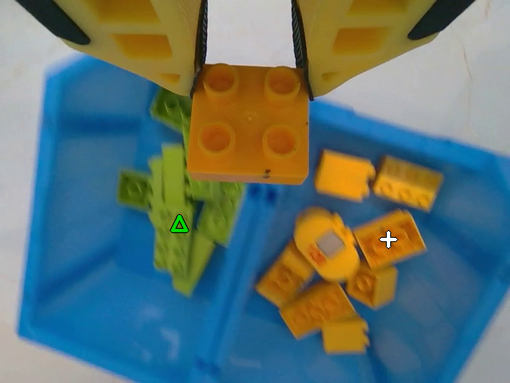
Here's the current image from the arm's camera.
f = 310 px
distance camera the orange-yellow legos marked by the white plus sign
0.263 m

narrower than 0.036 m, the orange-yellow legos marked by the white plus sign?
no

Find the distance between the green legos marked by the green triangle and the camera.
0.276 m

